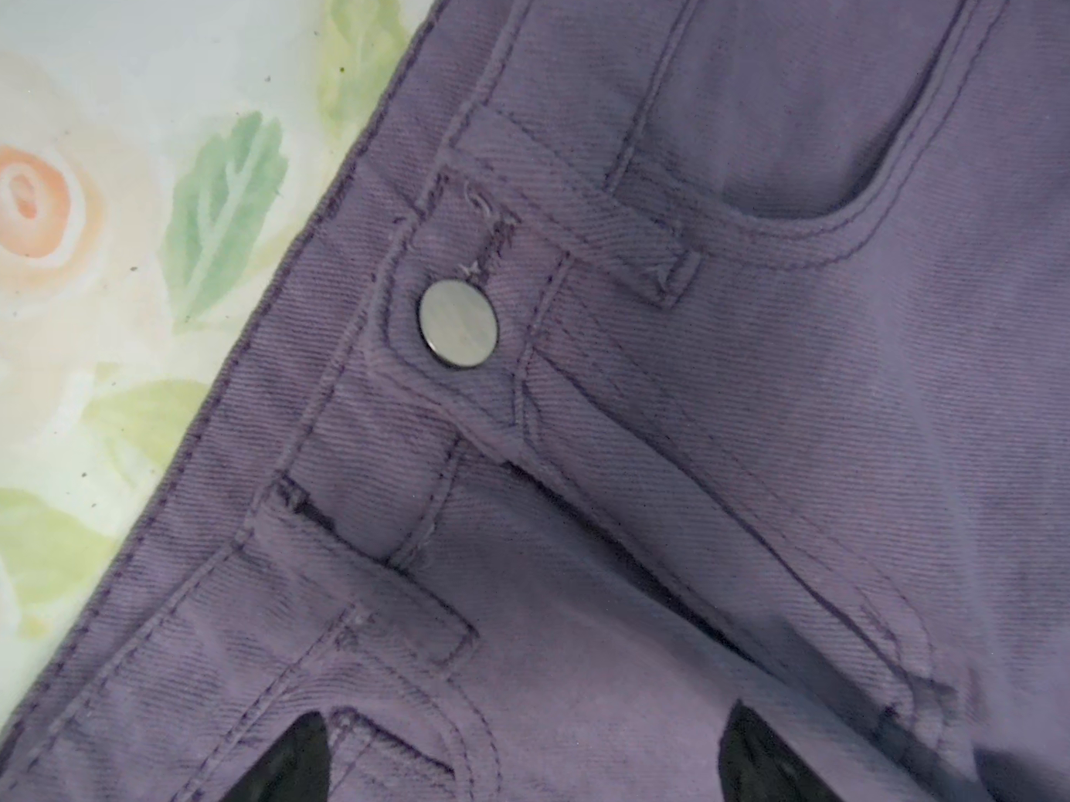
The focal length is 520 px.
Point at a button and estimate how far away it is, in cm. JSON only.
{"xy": [457, 325], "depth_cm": 12.1}
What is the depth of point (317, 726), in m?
0.09
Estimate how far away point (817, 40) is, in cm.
12.9
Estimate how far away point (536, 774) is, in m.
0.13
